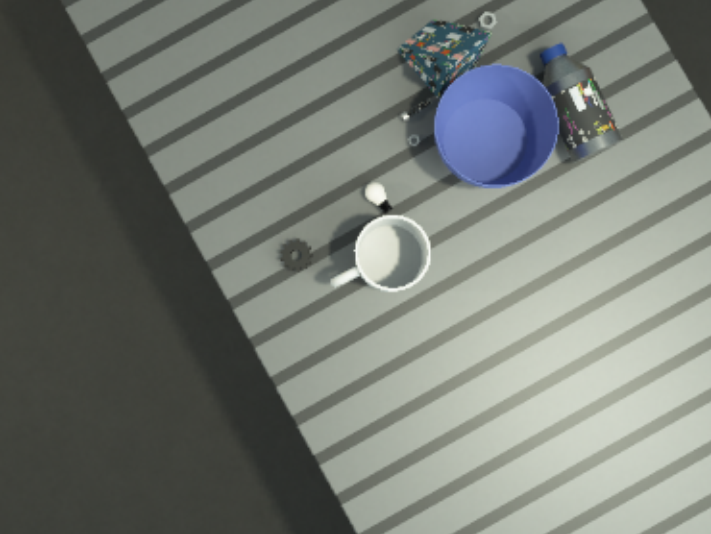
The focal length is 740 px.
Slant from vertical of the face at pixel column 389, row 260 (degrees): 90°
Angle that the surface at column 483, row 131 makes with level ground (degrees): 0°
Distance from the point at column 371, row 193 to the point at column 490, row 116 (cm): 17.7 cm
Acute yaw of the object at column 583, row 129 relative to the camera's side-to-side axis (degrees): 66°
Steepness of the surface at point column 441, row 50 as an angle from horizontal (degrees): 56°
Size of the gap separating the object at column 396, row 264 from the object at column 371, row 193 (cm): 1.0 cm
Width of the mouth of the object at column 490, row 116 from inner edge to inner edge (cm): 13.7 cm
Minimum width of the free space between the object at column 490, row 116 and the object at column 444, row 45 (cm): 0.9 cm
